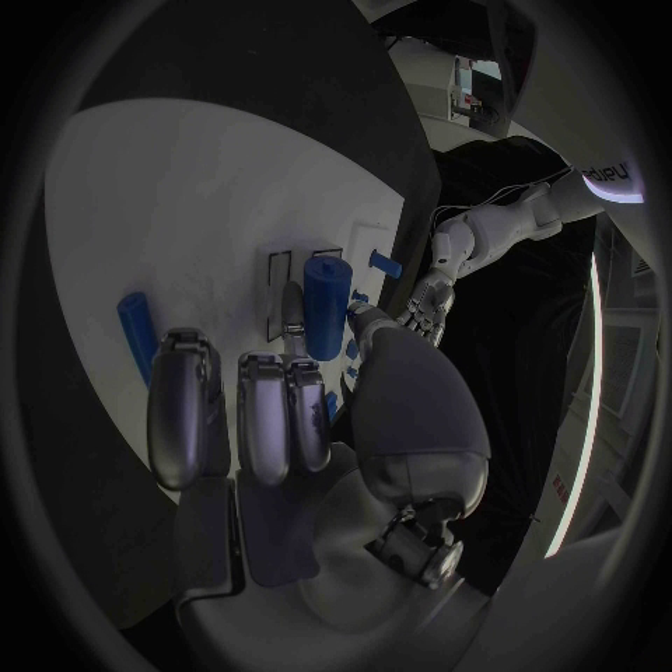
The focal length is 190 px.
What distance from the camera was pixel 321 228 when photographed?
0.15 m

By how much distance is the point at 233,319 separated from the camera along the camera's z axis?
11.7 centimetres

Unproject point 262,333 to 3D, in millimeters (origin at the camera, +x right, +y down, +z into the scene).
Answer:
(-55, -1, 145)

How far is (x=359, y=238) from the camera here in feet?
0.69

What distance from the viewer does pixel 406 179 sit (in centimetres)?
26.7

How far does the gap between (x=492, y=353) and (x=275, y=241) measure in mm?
1030

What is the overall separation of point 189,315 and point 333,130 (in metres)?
0.15

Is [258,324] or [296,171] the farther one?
[258,324]

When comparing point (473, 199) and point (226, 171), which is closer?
point (226, 171)

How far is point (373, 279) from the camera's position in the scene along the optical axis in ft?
0.95

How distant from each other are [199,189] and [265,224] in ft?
0.15

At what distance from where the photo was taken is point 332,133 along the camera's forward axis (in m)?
0.12

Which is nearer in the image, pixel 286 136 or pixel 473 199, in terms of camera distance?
pixel 286 136

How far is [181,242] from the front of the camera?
72 millimetres

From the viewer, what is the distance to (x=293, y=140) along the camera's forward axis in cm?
9.8

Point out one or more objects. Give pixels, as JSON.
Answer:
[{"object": "loose blue cylinder", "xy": [135, 335]}]

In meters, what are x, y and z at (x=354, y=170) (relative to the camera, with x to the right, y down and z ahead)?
(0.023, -0.130, 0.158)

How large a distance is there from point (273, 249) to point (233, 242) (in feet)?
0.11
